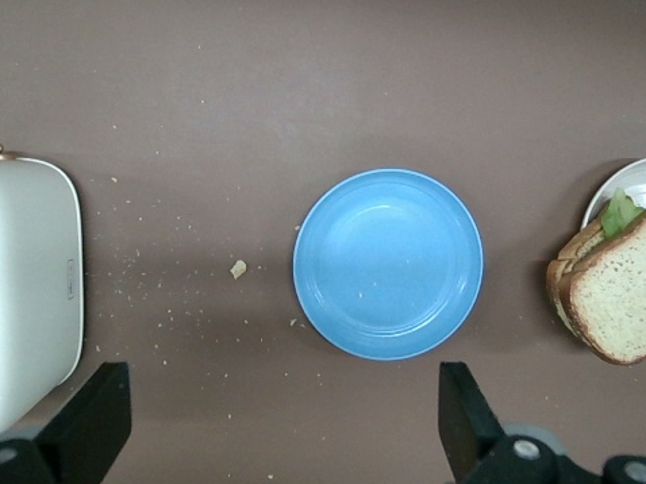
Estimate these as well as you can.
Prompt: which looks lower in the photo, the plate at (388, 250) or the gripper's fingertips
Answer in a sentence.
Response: In the photo, the gripper's fingertips appear lower than the plate at (388, 250).

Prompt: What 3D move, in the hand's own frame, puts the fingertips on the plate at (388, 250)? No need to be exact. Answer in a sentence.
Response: It's 83 mm right, 52 mm down and 386 mm forward.

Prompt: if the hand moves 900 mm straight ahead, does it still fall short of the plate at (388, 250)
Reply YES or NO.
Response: NO

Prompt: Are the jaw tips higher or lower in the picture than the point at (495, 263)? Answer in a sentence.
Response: In the picture, the jaw tips appear lower than the point at (495, 263).

